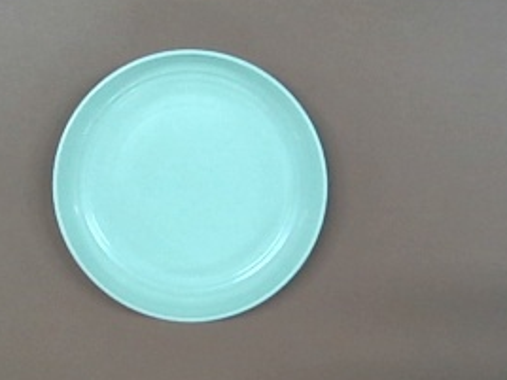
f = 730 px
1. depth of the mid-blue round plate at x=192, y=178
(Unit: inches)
about 21.7 inches
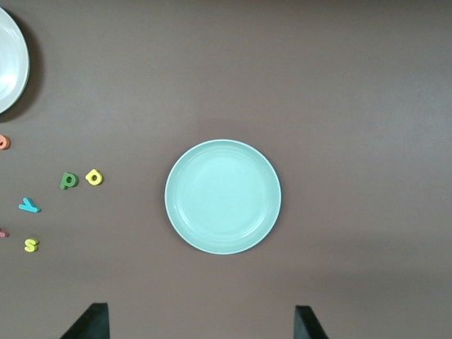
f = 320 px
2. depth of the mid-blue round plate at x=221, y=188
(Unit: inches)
about 22.1 inches
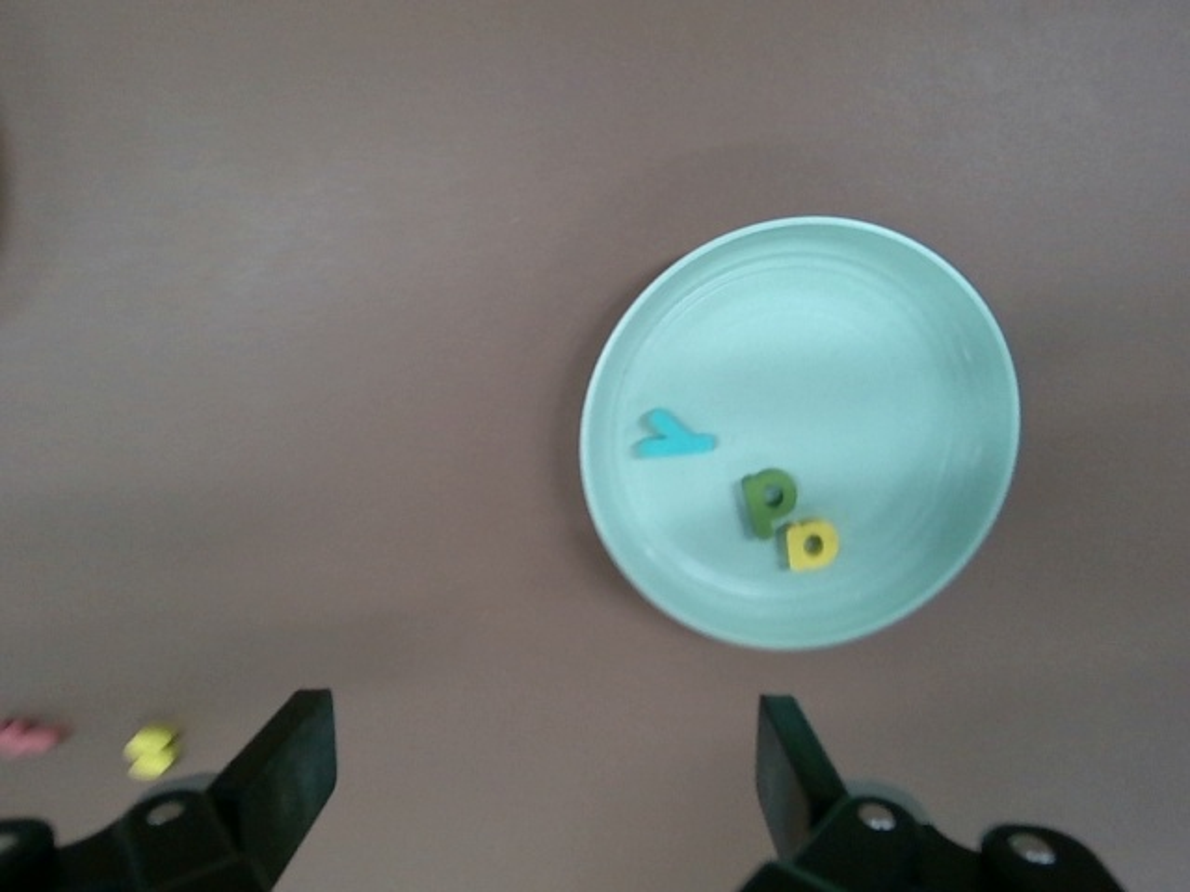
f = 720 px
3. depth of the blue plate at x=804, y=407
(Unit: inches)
about 13.5 inches
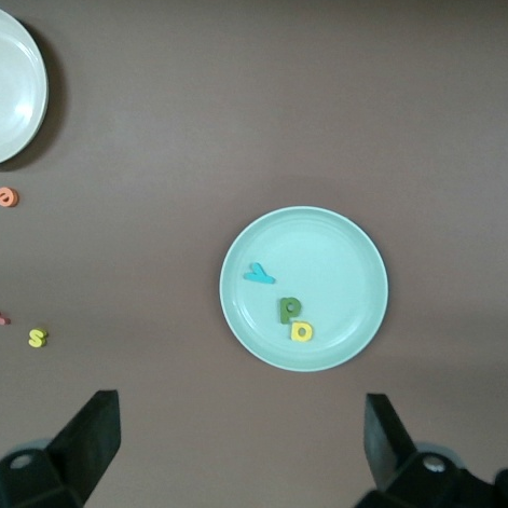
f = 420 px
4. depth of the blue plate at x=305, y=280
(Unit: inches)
about 20.2 inches
